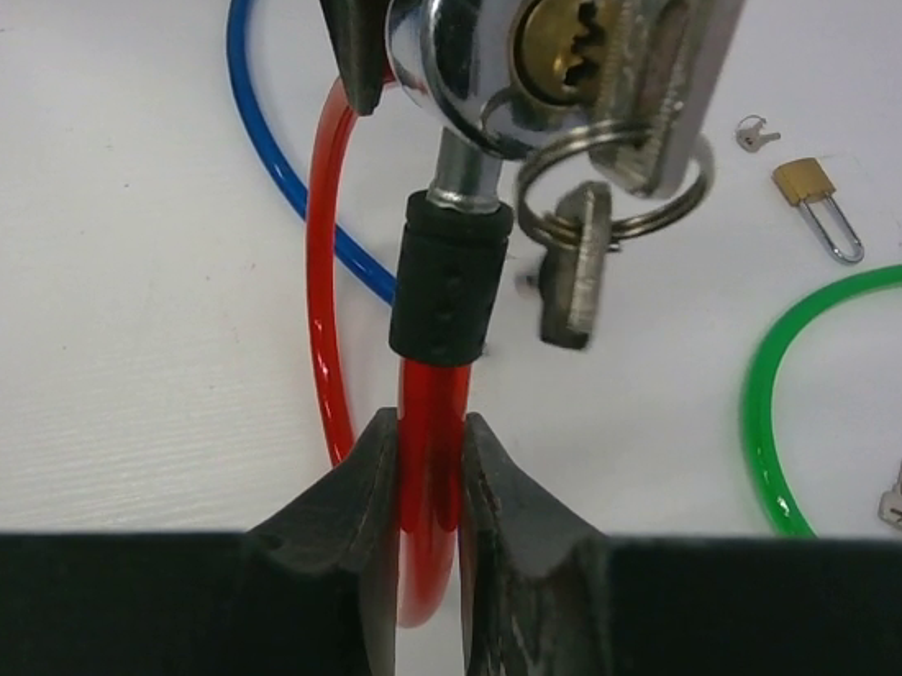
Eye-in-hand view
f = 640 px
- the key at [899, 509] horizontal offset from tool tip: right 22.8 centimetres
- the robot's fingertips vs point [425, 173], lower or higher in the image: lower
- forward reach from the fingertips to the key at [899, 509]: 5.8 centimetres
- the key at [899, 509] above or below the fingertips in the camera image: below
